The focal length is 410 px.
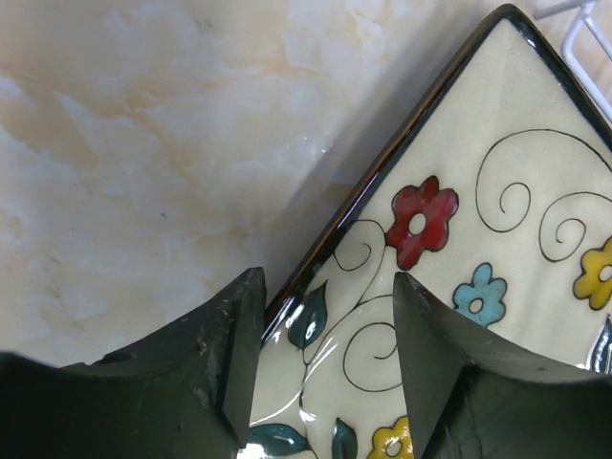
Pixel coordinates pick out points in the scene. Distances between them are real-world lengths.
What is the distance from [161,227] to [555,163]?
169 millimetres

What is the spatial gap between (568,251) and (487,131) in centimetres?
8.4

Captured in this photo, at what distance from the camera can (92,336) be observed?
0.145 metres

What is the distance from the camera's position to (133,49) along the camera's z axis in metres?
0.124

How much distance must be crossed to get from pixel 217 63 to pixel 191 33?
0.011m

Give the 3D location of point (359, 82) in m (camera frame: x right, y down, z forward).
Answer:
(0.020, -0.054, 0.151)

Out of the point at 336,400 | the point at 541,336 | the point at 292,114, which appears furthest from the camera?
the point at 541,336

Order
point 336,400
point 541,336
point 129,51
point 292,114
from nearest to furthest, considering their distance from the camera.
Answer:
point 129,51, point 292,114, point 336,400, point 541,336

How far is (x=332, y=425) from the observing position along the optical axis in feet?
0.589

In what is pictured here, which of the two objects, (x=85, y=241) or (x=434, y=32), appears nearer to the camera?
(x=85, y=241)

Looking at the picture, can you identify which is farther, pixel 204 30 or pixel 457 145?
pixel 457 145

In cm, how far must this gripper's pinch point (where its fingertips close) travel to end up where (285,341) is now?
3.3

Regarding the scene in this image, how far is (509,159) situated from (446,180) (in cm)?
3.2

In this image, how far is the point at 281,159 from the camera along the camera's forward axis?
150 mm

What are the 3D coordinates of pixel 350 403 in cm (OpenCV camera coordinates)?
(2.0, 7.6, 18.0)

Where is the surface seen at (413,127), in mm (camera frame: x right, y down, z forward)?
(42, -40, 158)

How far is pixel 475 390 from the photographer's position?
65 mm

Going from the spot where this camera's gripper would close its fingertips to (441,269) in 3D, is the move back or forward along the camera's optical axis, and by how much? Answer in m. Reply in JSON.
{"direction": "forward", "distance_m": 0.028}

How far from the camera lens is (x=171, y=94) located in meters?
0.132

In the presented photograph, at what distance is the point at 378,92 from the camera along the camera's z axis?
0.155 m

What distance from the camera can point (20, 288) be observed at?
13.3 cm

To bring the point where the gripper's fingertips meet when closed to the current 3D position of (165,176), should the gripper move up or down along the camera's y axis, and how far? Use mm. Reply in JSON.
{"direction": "up", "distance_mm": 37}

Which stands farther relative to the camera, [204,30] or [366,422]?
[366,422]

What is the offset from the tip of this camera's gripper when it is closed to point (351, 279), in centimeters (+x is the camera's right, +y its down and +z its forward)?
(1.0, 0.1, 1.6)

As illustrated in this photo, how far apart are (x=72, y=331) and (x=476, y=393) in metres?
0.132

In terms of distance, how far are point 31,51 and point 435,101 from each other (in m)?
0.132

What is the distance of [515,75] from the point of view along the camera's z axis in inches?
6.40
